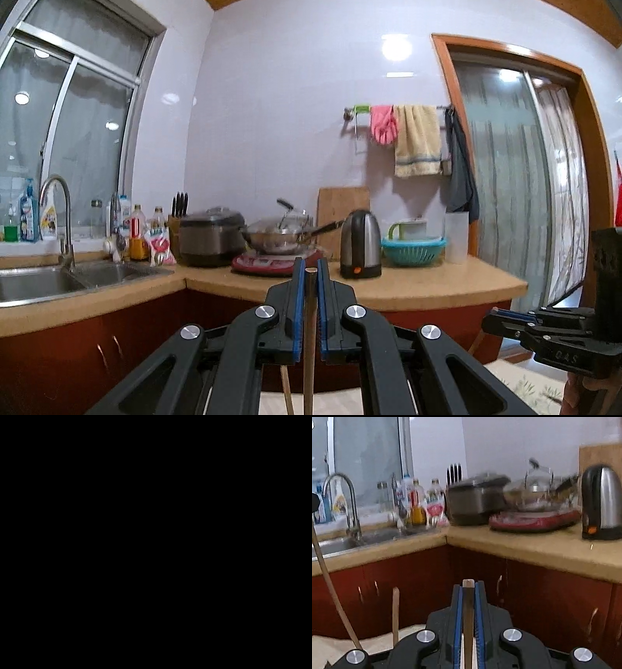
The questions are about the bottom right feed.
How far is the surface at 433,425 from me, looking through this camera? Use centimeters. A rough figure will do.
Maybe 149 cm.
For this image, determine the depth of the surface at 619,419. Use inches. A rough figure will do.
29 in from the camera.
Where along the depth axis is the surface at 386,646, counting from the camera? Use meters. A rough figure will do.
0.56 m or so.
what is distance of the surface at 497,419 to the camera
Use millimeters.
1323 mm, roughly.
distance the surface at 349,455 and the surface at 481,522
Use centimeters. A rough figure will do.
approx 107 cm
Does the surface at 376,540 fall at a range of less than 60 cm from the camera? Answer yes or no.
no
